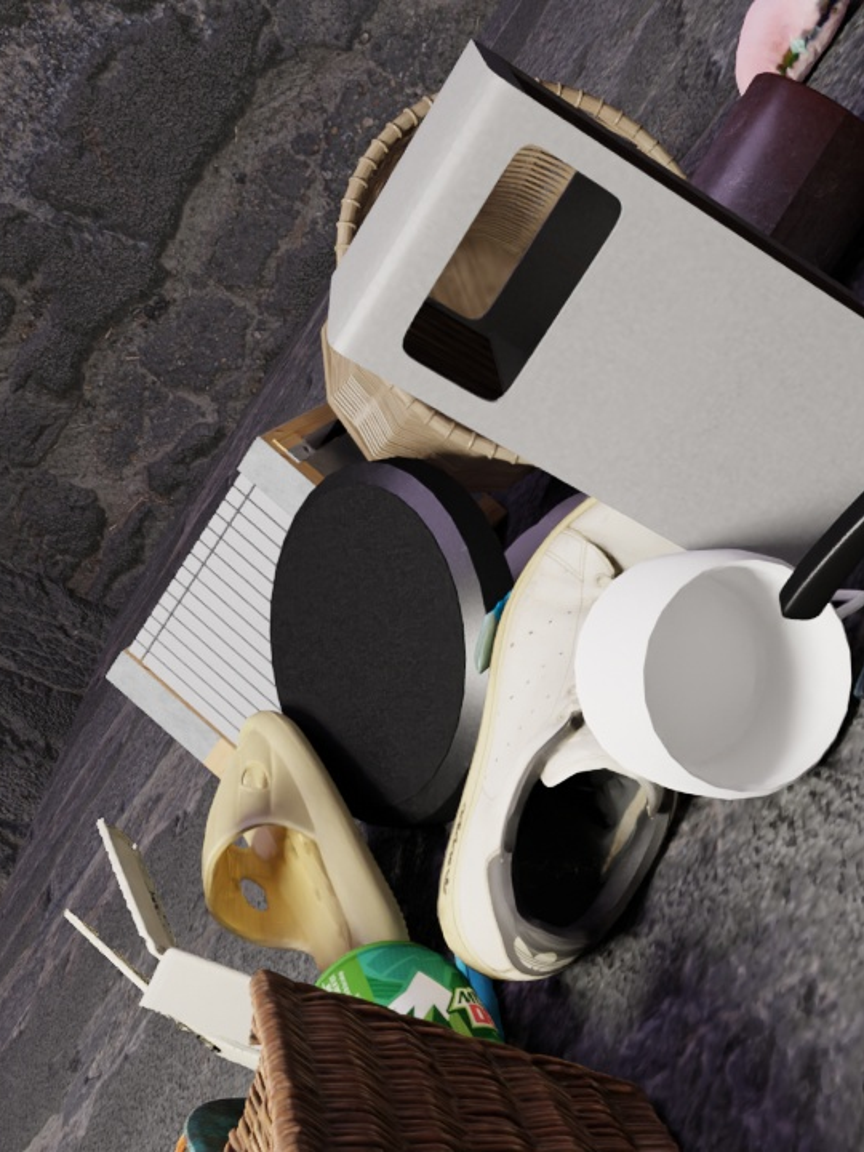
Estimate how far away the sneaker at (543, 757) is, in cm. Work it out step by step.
Edges: (616, 510), (516, 980)
Actual size parallel to the image plane ≈ 21.1 cm
Size in pixels = √((616 − 516)² + (980 − 510)²) = 481 px
Focal length ≈ 1470 px
Distance = focal length × actual size ÷ size in pixels = 1470 × 21.1 ÷ 481 = 64.5 cm
